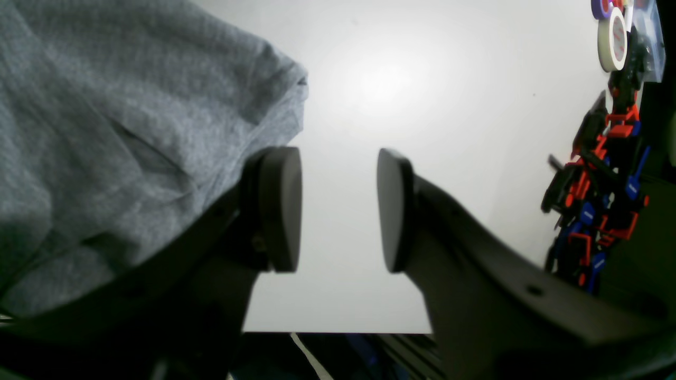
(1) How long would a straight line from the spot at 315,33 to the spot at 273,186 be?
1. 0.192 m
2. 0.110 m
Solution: 1
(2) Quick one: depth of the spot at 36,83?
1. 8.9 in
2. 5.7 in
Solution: 2
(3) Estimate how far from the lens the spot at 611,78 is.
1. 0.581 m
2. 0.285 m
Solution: 1
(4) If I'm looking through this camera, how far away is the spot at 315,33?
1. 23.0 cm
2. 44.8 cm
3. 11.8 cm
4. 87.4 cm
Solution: 1
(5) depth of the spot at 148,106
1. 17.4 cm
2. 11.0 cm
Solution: 1
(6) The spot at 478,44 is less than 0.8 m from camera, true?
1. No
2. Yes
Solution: 2
